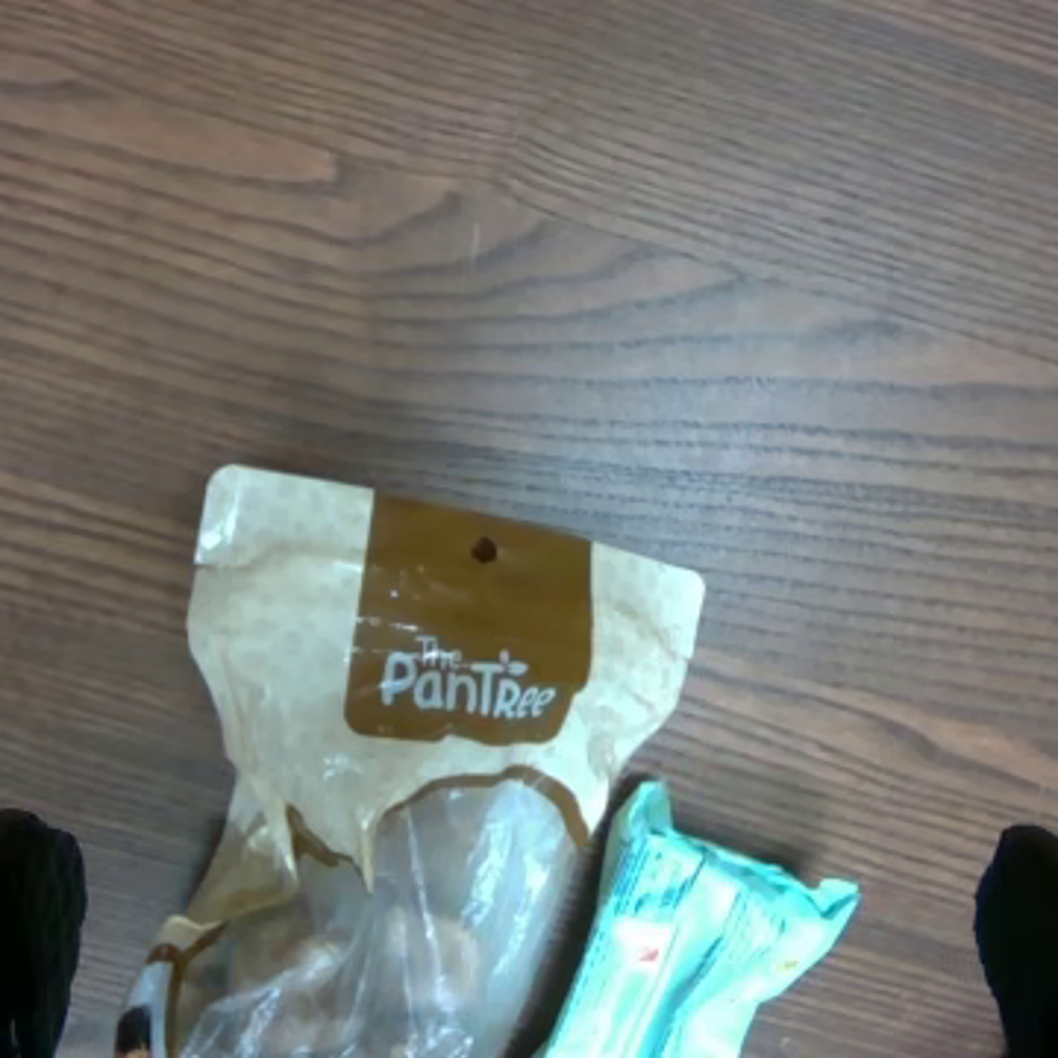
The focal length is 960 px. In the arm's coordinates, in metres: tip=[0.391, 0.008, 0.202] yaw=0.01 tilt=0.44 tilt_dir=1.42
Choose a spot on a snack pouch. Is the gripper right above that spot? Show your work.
Snack pouch: pixel (442, 648)
Going straight down, the gripper lands at: (472, 647)
Gap right in the image ≈ -0.008 m
Gap up in the image ≈ 0.000 m
Image right, in the arm's axes = (cos(yaw), sin(yaw)) = (cos(0.01), sin(0.01)) = (1.000, 0.010)
Image up, in the arm's axes = (-sin(yaw), cos(yaw)) = (-0.010, 1.000)
Move = gap right × image right + gap up × image up = -0.008 × (1.000, 0.010) + 0.000 × (-0.010, 1.000) = (-0.008, 0.000) m
Goal = tip + move = (0.391, 0.008) + (-0.008, 0.000) = (0.383, 0.008) m
Distance to move = √((-0.008)² + 0.000²) = 0.008 m
Lined up (within 0.02 m)? 0.008 < 0.02, so yes
